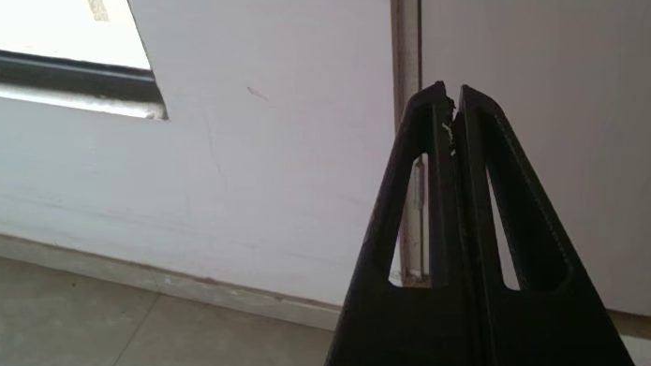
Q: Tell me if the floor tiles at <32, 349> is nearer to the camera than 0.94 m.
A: No.
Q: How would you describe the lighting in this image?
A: Dim indoors, with an overexposed bright area at the upper left.
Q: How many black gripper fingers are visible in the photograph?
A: Two black gripper fingers are visible.
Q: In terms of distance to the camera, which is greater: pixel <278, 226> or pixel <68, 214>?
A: Pixel <68, 214>, it's more distant.
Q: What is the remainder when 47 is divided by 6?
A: Five
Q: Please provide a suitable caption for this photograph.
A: A black gripper points towards a pale wall above a tiled floor.
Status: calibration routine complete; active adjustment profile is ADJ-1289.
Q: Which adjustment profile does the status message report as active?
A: ADJ-1289
